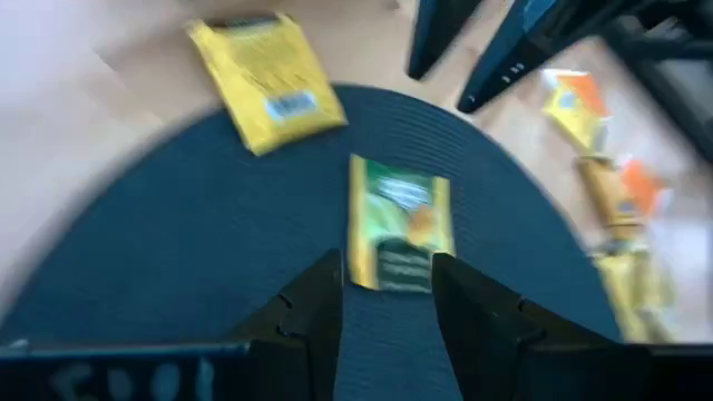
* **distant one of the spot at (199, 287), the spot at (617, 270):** The spot at (617, 270).
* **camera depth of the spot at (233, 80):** 19 cm.
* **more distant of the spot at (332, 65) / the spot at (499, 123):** The spot at (499, 123).
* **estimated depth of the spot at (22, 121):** 15 cm.
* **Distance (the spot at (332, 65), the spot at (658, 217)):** 39 cm.
